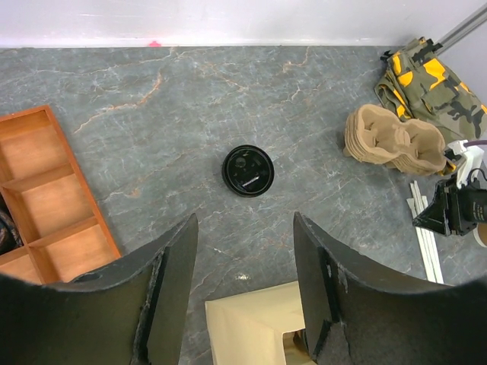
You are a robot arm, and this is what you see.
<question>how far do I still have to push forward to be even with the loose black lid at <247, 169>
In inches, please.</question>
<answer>10.6in.</answer>
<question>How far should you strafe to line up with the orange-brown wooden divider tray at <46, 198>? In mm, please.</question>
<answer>285mm to the left.</answer>
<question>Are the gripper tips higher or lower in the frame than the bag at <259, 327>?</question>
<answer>Higher.</answer>
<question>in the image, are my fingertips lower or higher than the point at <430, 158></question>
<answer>Lower.</answer>
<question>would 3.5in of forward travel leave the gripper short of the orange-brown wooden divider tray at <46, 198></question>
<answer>Yes.</answer>
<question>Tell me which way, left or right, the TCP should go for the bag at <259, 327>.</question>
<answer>Right.</answer>
